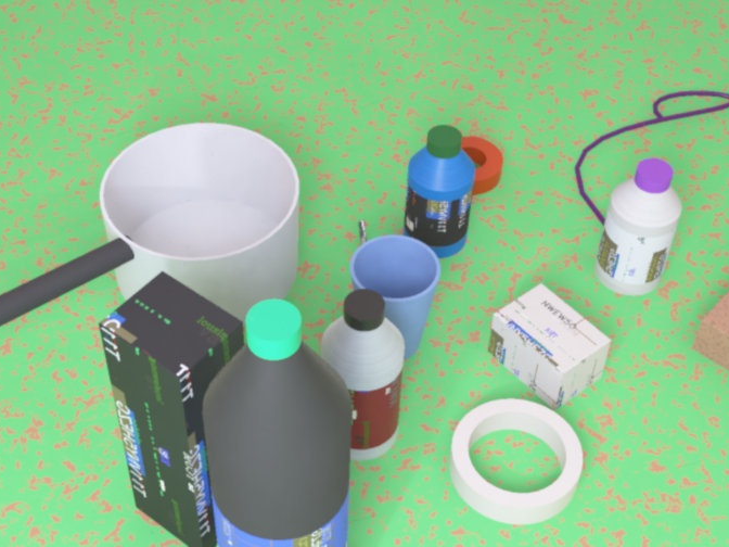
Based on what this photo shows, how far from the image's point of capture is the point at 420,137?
1.241 meters

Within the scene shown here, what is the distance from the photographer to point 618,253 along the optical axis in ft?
3.524

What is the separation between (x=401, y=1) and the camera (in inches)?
55.07

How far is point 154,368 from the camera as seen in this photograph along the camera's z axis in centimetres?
76.6

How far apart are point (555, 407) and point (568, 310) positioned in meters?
0.080

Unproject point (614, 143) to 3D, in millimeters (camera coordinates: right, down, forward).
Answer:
(251, -130, 1242)

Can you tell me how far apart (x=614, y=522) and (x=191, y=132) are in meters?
0.496

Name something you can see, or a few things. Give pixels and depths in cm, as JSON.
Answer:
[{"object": "pot", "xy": [180, 216], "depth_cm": 115.0}, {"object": "bottle", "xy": [278, 440], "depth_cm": 68.7}, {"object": "cup", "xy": [399, 279], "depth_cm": 104.6}]

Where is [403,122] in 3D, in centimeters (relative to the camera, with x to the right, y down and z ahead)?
(3.9, -15.4, 125.7)

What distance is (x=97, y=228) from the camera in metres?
1.143

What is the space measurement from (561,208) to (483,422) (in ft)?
0.924

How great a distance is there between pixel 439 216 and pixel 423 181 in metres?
0.038

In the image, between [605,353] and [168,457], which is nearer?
[168,457]

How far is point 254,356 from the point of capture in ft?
2.201

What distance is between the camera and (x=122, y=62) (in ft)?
4.304

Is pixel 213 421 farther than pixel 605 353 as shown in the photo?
No

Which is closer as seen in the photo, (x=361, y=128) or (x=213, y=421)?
(x=213, y=421)

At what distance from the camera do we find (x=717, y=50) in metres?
1.350
